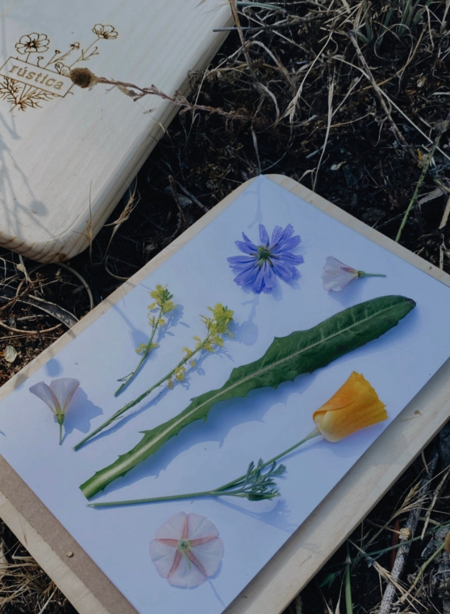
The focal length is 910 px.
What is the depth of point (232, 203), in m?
0.513
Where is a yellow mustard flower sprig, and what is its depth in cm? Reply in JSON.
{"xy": [180, 369], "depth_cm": 46.9}
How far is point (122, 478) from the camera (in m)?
0.443
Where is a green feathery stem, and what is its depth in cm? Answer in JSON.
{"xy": [235, 487], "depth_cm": 43.9}
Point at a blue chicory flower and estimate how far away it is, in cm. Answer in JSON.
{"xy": [267, 259], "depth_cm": 49.5}
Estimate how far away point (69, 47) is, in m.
0.563
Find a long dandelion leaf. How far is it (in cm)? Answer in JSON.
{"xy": [271, 374], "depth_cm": 45.7}
